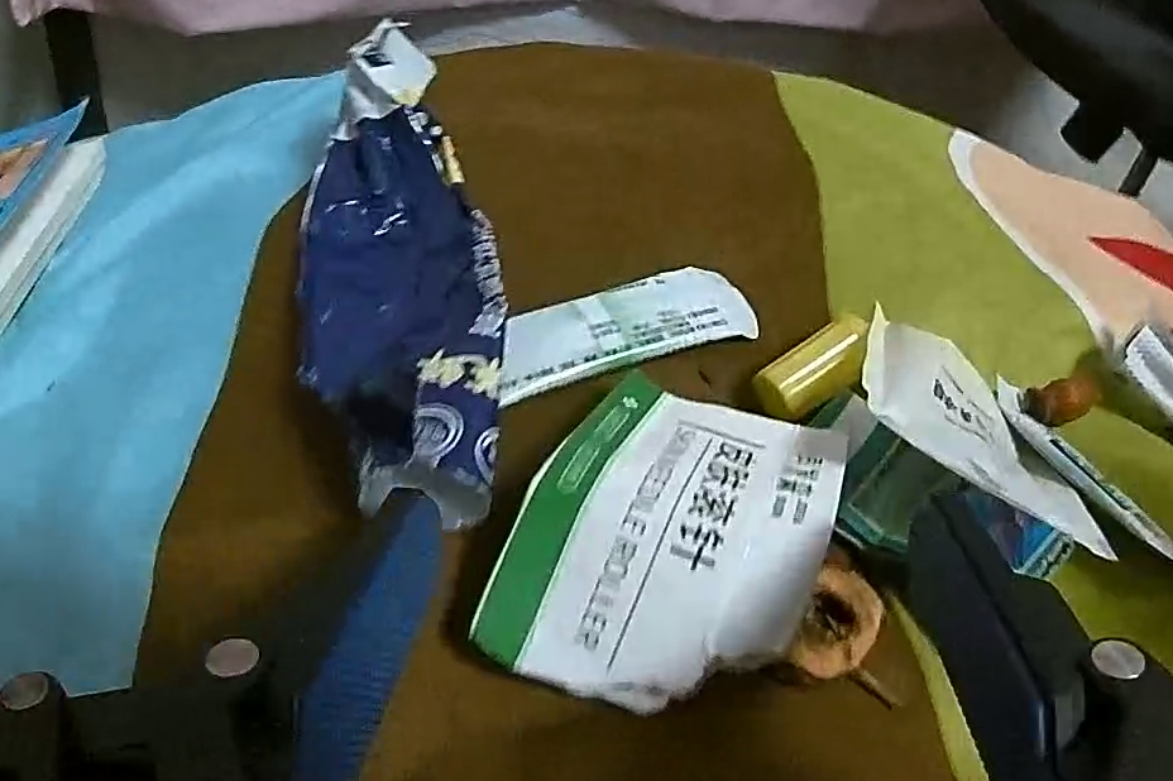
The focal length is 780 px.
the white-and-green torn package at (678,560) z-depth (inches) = 4.8
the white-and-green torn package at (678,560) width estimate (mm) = 51
